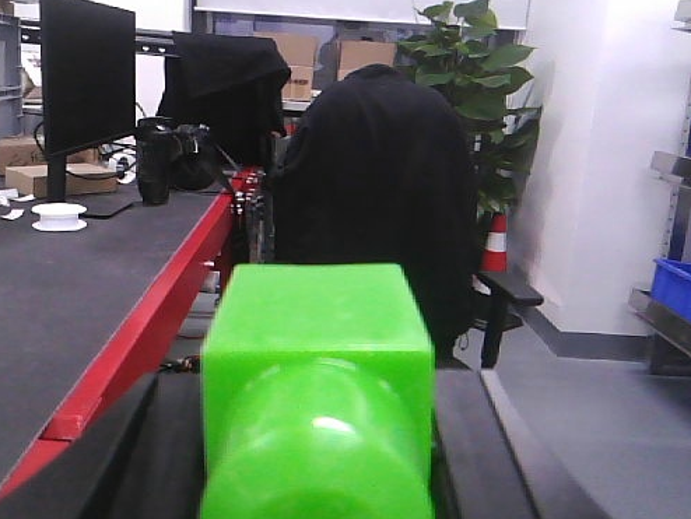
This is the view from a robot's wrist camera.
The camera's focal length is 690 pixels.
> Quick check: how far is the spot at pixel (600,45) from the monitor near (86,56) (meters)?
1.855 meters.
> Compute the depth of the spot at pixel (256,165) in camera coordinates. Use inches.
91.2 inches.
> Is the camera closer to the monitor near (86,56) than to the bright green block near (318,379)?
No.
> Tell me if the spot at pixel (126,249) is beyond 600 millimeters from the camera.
Yes.
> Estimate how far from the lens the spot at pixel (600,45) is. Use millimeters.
2554 millimeters.
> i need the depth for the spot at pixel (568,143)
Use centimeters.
276.5 centimeters.
